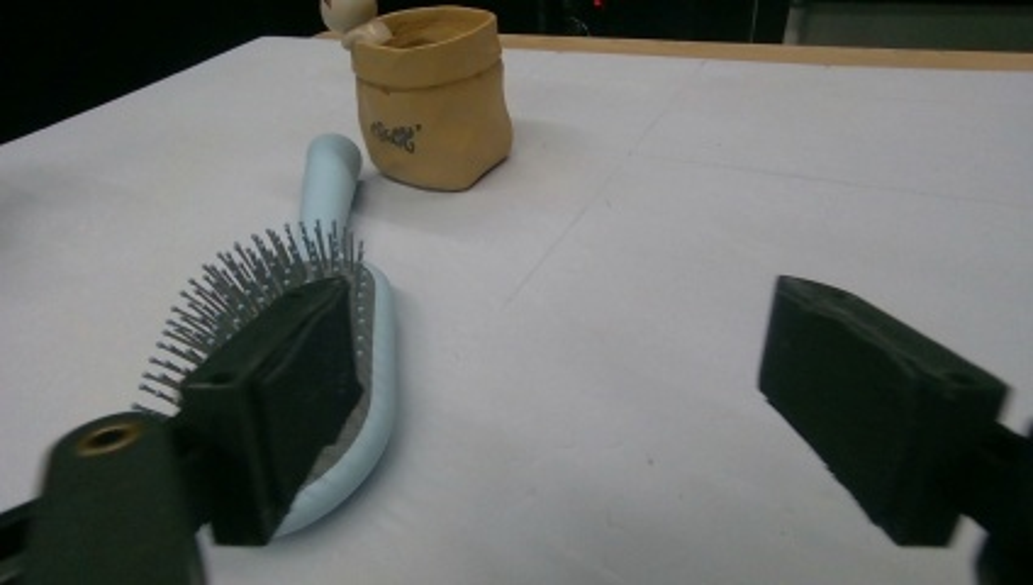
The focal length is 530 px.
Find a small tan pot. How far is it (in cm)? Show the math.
Position in the image: (434, 123)
Edge pixels: (360, 109), (503, 91)
Span in the image = sqrt((503 - 360)^2 + (109 - 91)^2) = 144 px
Real span: about 7.6 cm
Distance = focal length * real span / span in the image = 530 * 7.6 / 144 = 28.0 cm
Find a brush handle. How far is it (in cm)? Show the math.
Position in the image: (334, 157)
Edge pixels: (306, 177), (354, 185)
Span in the image = sqrt((354 - 306)^2 + (185 - 177)^2) = 49 px
Real span: about 2.4 cm
Distance = focal length * real span / span in the image = 530 * 2.4 / 49 = 26.0 cm
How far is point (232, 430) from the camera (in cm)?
6.4
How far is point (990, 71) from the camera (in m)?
0.322
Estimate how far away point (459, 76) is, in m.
0.251
